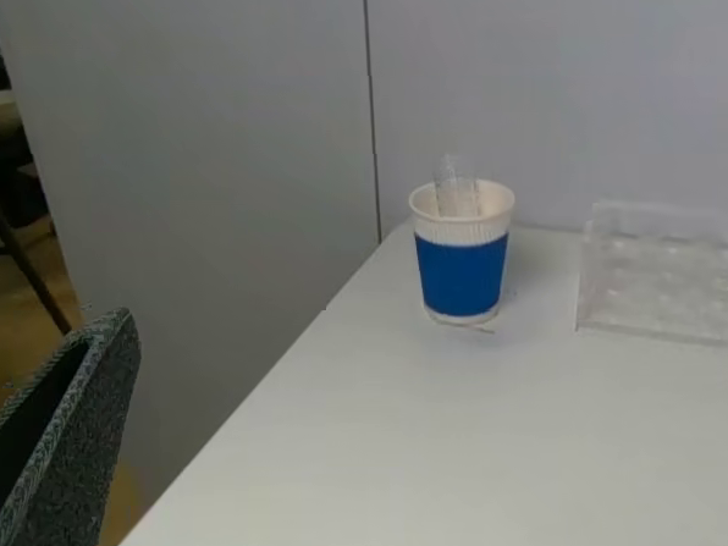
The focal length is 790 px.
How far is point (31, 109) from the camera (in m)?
0.885
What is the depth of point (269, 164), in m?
0.830
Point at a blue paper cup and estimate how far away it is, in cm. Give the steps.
Location: (461, 244)
Endpoints: (417, 256), (506, 249)
Size in the image = √((506 − 417)² + (256 − 249)²) = 89 px
Physical size ≈ 6.5 cm
Depth = focal length × physical size ÷ size in the image = 790 × 6.5 ÷ 89 = 57.7 cm
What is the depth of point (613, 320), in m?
0.593
